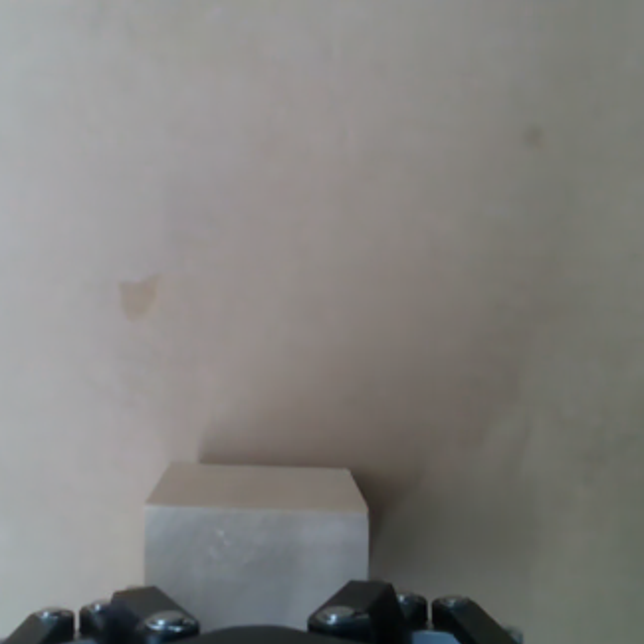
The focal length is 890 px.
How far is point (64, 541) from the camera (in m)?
0.303
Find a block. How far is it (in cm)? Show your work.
Pixel: (256, 528)
Endpoints: (145, 546), (367, 546)
Span in the image = 367 − 145 = 222 px
Physical span ≈ 4.7 cm
Distance from the camera = focal length × physical span ÷ span in the image = 890 × 4.7 ÷ 222 = 18.8 cm
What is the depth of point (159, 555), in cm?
18.8
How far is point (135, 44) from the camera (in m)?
0.274
